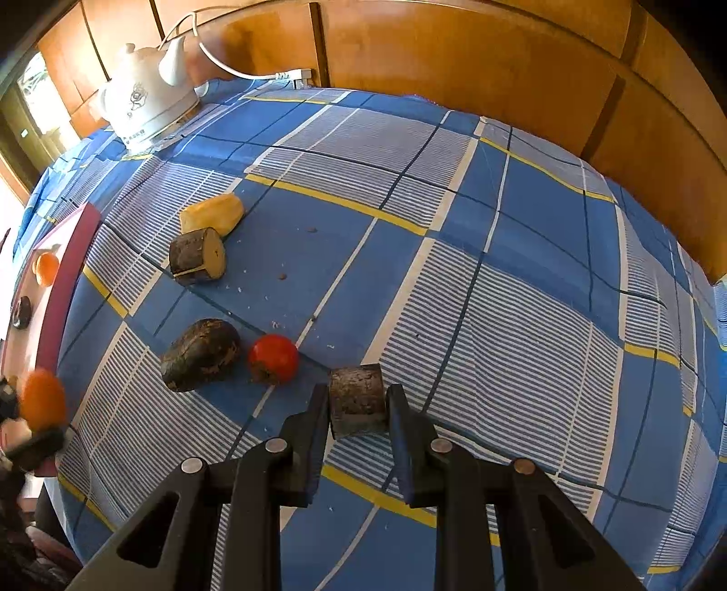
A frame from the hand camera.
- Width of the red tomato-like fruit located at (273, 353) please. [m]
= 0.025
